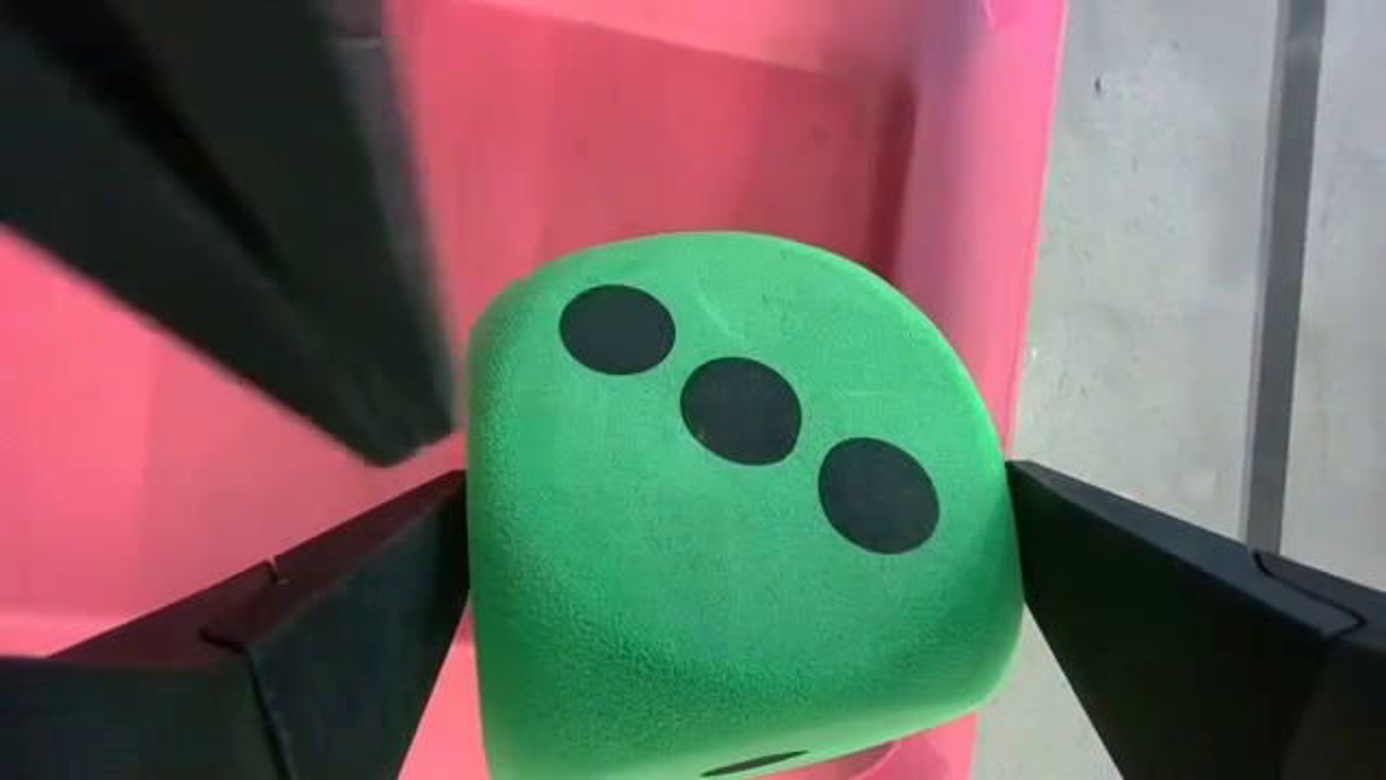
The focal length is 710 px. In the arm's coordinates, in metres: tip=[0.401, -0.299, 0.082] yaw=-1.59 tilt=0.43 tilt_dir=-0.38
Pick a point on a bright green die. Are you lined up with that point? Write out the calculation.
Bright green die: at (737, 499)
Going straight down, the gripper lands at: (759, 507)
Gap right in the picture ~ -0.007 m
Gap up in the picture ~ 0.003 m
Picture right, in the arm's axes = (cos(yaw), sin(yaw)) = (cos(-1.59), sin(-1.59)) = (-0.019, -1.000)
Picture up, in the arm's axes = (-sin(yaw), cos(yaw)) = (1.000, -0.019)
Move = gap right * picture right + gap up * picture up = -0.007 * (-0.019, -1.000) + 0.003 * (1.000, -0.019) = (0.003, 0.007) m
Goal = tip + move = (0.401, -0.299) + (0.003, 0.007) = (0.404, -0.292) m
Distance to move = sqrt(0.003**2 + 0.007**2) = 0.008 m
Lined up (within 0.02 m)? 0.008 < 0.02, so yes
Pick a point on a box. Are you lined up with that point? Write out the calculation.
Box: at (648, 131)
Going straight down, the gripper lands at: (759, 507)
Gap right in the picture ~ -0.009 m
Gap up in the picture ~ 0.091 m
Picture right, in the arm's axes = (cos(yaw), sin(yaw)) = (cos(-1.59), sin(-1.59)) = (-0.019, -1.000)
Picture up, in the arm's axes = (-sin(yaw), cos(yaw)) = (1.000, -0.019)
Move = gap right * picture right + gap up * picture up = -0.009 * (-0.019, -1.000) + 0.091 * (1.000, -0.019) = (0.091, 0.007) m
Goal = tip + move = (0.401, -0.299) + (0.091, 0.007) = (0.492, -0.292) m
Distance to move = sqrt(0.091**2 + 0.007**2) = 0.091 m
Lined up (within 0.02 m)? 0.091 >= 0.02, so no
